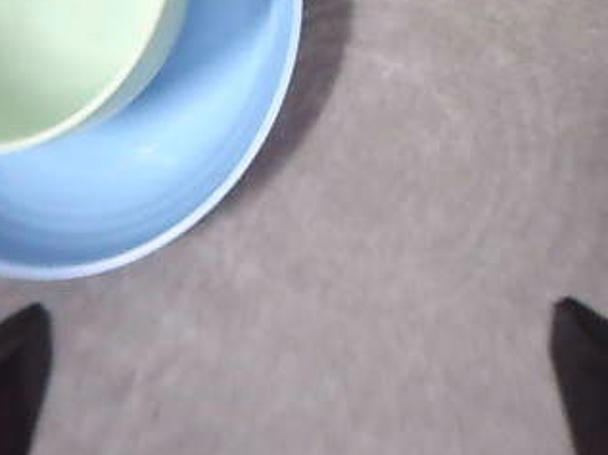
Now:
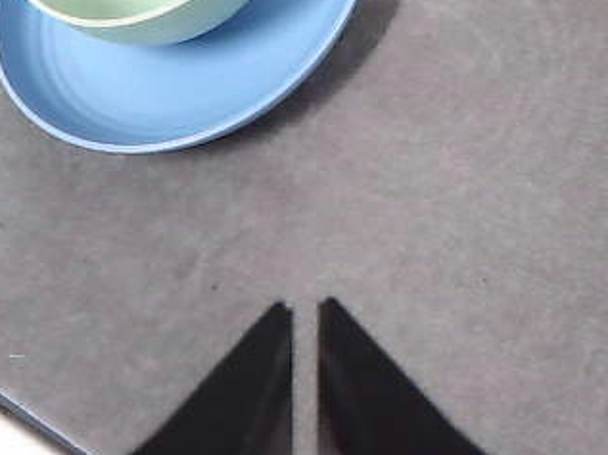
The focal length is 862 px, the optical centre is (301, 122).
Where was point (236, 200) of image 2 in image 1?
[171, 309]
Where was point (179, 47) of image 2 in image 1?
hidden
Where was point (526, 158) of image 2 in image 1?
[503, 274]
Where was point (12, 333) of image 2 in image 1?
out of view
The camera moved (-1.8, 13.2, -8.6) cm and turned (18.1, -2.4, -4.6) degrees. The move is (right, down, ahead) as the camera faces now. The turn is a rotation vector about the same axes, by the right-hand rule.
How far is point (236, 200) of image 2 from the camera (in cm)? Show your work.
Same point in image 1: (171, 309)
Lens distortion: small
Without the rotation = (171, 309) rotated by (-18.1, 2.4, 4.6) degrees = (165, 612)
Disparity in y = 612 - 200 = 412 px
Pixels from centre = 612 - 122 = 490 px
Depth = (focal length * move down - pixels from centre * move ahead) / disparity = (862 * 13.2 - 490 * (-8.6)) / 412 = (11378.4 - (-4214)) / 412 = 15592.4 / 412 = 37.8 cm
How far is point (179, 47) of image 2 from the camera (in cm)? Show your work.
Same point in image 1: hidden, so can't triangulate
Depth by eye ~ 42.0 cm
